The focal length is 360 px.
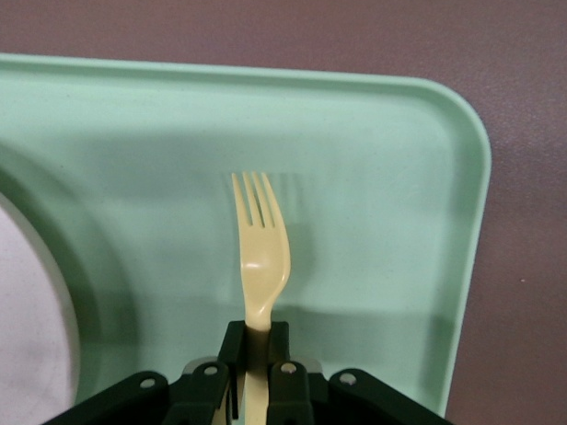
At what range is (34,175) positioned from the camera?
0.545 ft

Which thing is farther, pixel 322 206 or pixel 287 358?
pixel 322 206

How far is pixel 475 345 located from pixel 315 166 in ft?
0.358

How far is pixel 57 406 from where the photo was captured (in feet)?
0.587

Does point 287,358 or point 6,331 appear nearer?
point 287,358

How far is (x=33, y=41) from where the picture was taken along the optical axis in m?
0.158

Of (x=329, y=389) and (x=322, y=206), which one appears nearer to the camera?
(x=329, y=389)

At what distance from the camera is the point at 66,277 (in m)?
0.173

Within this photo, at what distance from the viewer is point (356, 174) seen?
151 mm

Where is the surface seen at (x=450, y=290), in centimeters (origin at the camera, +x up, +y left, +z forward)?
(-3.3, -7.2, 15.2)

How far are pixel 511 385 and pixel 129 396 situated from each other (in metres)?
0.163

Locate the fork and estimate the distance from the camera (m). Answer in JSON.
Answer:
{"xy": [261, 256], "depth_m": 0.144}

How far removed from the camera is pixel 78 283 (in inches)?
6.82

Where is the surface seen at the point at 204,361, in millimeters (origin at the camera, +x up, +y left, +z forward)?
(-53, 28, 125)

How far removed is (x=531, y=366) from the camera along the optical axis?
16.0 centimetres

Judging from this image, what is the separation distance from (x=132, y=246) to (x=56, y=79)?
82 mm

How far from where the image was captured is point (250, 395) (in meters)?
0.144

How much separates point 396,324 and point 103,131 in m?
0.158
